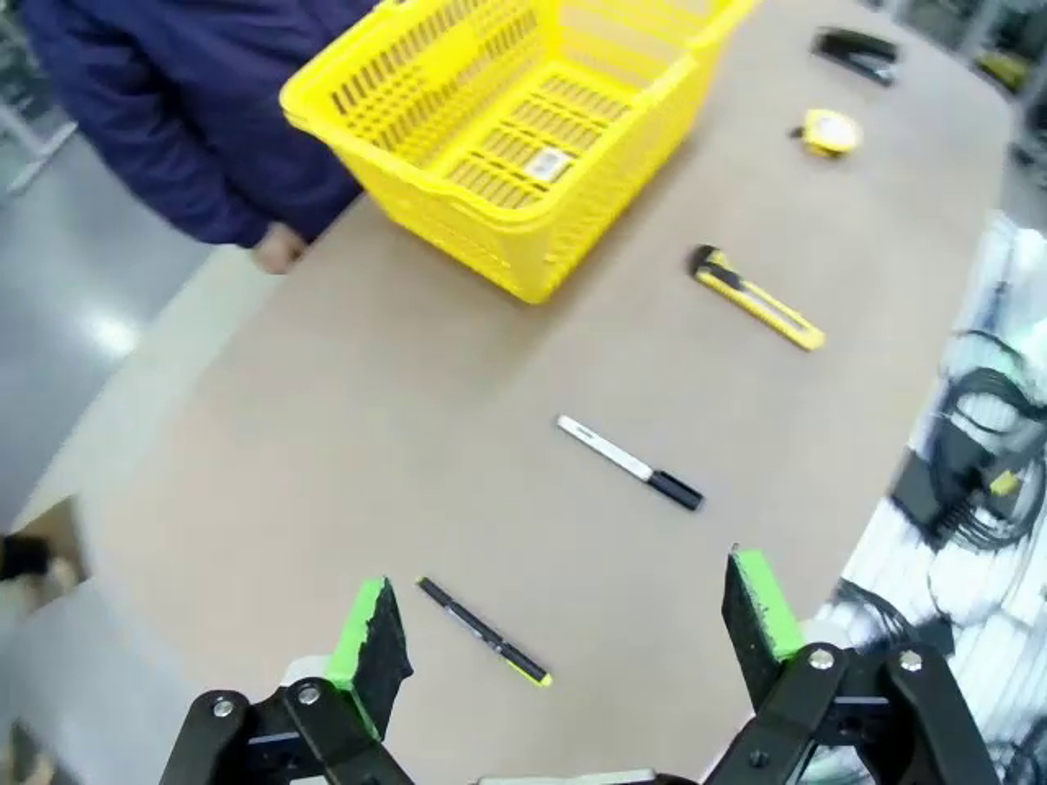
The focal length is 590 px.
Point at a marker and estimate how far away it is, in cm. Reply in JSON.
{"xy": [656, 478], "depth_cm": 46.4}
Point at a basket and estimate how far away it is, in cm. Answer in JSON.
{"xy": [503, 123], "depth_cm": 59.8}
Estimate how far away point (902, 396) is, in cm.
47.2
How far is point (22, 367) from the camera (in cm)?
167.4
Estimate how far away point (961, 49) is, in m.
1.368
